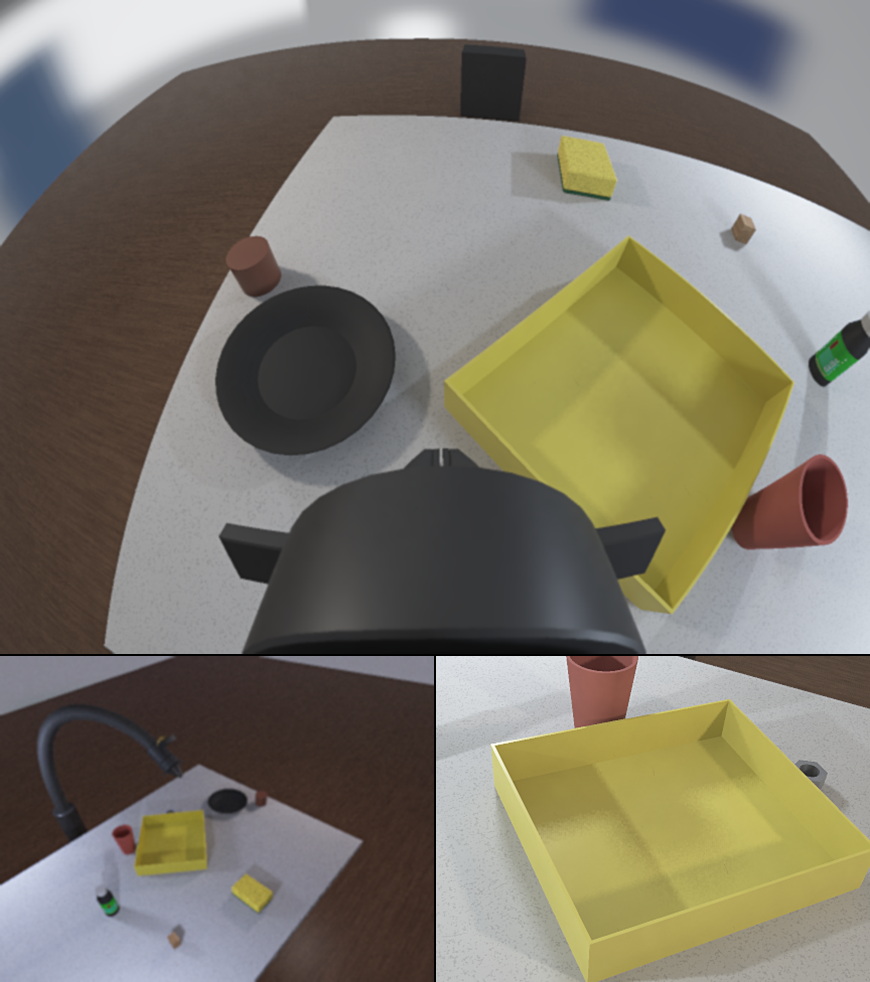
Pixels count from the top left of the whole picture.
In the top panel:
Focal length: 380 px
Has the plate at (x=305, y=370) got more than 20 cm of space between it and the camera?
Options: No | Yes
Yes
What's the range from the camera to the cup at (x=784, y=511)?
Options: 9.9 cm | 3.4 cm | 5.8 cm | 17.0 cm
17.0 cm
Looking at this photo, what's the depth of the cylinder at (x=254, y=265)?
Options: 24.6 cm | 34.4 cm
34.4 cm
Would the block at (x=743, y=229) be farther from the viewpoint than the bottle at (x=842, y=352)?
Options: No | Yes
Yes
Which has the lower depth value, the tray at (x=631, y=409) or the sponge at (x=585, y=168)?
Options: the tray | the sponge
the tray
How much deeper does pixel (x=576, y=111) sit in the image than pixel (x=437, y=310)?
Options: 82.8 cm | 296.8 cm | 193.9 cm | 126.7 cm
193.9 cm
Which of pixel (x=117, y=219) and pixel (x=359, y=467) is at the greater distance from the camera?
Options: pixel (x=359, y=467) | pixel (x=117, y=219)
pixel (x=117, y=219)
